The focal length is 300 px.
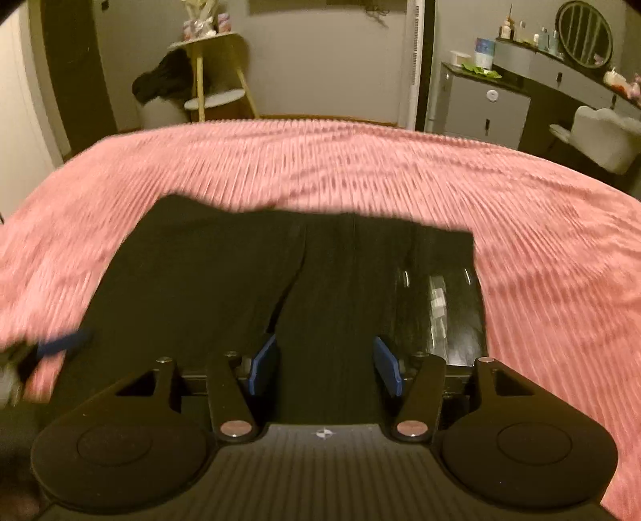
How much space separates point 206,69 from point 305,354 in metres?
2.018

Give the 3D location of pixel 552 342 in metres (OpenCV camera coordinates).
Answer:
(0.209, 0.066, 0.209)

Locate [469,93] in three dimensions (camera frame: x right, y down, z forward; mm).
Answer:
(647, -782, 1044)

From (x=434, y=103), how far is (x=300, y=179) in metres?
1.306

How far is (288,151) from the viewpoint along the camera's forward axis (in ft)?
1.405

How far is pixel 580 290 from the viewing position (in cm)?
23.4

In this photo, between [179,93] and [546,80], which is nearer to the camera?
[546,80]

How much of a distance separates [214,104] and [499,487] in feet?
6.033

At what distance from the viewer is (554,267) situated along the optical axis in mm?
257

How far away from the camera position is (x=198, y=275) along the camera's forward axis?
214 mm

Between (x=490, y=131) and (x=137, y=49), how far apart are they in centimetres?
239.9

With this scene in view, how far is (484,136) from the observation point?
1.161 m

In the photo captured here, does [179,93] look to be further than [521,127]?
Yes

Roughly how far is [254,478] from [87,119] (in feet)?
9.830

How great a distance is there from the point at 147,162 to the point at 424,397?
0.557 metres

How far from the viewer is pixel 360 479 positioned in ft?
0.141

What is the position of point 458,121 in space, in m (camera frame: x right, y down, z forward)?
(0.616, -0.681, 1.147)

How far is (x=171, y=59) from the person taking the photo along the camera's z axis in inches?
53.43

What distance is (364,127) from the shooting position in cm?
46.7

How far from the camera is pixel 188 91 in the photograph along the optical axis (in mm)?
1470

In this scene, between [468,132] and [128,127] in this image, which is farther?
[128,127]

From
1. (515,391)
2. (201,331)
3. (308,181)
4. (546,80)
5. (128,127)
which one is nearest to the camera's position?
(515,391)

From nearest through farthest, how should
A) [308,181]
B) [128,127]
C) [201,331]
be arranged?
1. [201,331]
2. [308,181]
3. [128,127]
